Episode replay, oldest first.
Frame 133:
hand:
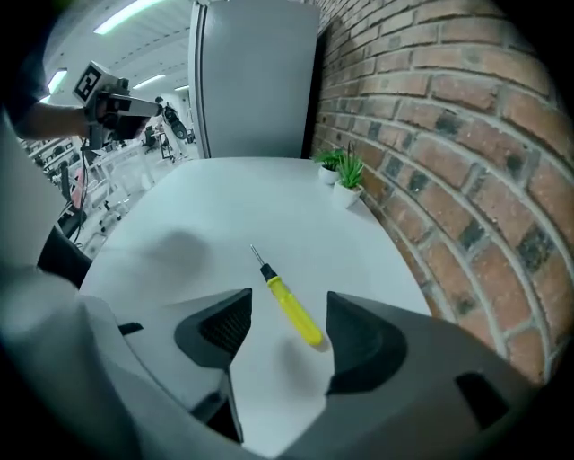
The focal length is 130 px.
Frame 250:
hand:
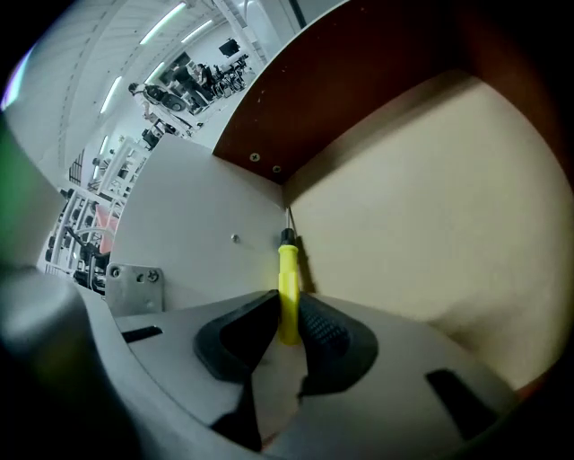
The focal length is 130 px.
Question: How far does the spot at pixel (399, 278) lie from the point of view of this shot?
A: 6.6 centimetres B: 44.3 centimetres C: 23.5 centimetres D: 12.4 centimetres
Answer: A

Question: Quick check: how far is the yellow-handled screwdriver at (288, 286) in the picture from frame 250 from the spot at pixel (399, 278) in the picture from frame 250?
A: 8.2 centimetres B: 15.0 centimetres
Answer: A

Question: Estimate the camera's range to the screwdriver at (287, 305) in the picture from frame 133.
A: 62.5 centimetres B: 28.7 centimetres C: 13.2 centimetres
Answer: C

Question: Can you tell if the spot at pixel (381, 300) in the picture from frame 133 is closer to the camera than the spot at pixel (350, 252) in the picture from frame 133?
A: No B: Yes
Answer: B

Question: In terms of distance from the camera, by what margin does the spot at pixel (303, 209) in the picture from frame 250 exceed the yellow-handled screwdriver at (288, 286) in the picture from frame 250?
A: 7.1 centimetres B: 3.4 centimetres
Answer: B

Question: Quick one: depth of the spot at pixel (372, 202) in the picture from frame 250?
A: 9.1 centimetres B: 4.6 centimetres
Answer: A

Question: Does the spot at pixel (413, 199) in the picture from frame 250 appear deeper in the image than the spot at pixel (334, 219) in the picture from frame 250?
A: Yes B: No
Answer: B

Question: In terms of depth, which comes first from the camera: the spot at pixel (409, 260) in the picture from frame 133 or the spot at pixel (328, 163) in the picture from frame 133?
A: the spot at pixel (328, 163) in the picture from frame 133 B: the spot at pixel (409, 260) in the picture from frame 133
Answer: B

